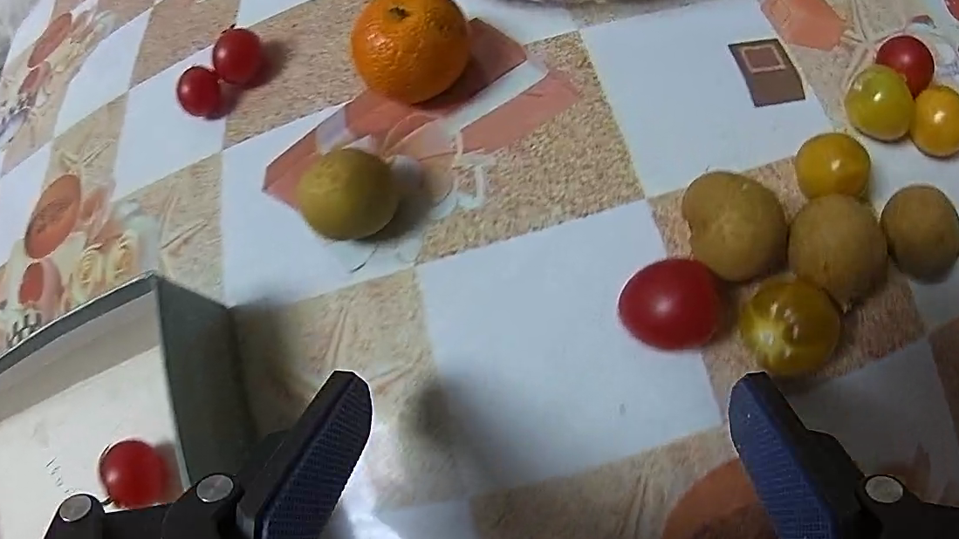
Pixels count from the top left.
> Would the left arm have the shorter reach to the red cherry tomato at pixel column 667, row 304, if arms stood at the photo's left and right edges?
no
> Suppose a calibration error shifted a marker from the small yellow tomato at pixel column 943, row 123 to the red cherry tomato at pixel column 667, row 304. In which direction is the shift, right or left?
left
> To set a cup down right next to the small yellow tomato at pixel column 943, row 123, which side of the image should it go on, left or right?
right
